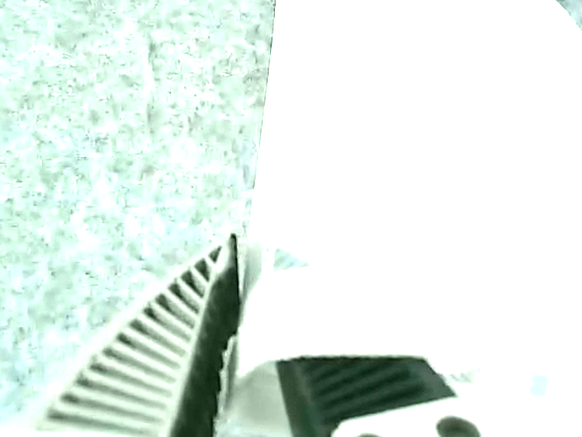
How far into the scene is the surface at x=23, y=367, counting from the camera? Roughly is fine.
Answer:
~23 cm
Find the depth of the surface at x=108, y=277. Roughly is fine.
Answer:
~24 cm
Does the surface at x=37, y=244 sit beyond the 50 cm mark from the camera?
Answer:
no
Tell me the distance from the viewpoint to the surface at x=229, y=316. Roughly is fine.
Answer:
~9 cm
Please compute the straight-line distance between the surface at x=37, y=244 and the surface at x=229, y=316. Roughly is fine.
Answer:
~17 cm
